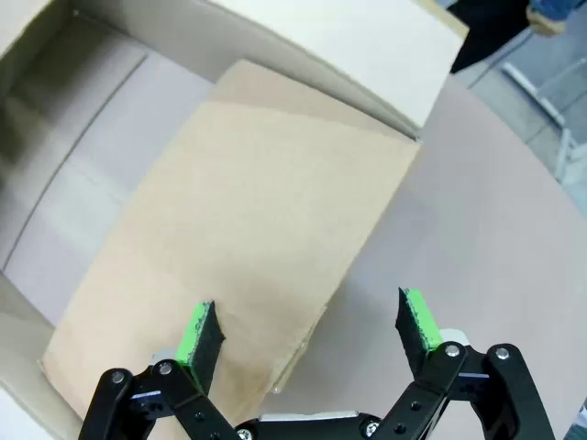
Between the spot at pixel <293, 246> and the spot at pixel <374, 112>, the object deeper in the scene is the spot at pixel <374, 112>.
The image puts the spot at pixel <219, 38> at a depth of 20.1 centimetres.
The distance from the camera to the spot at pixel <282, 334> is 15.0 centimetres.
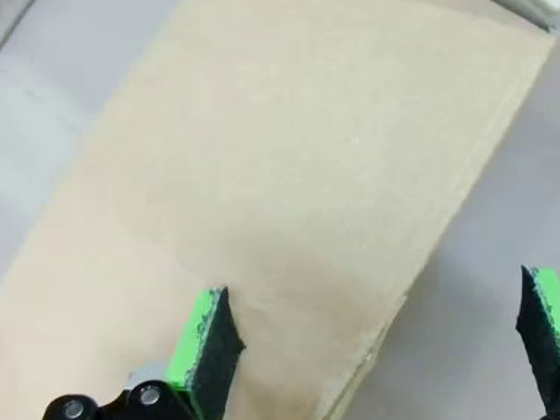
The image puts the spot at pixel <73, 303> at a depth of 17.2 centimetres.
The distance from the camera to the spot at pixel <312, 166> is 16.3 centimetres.
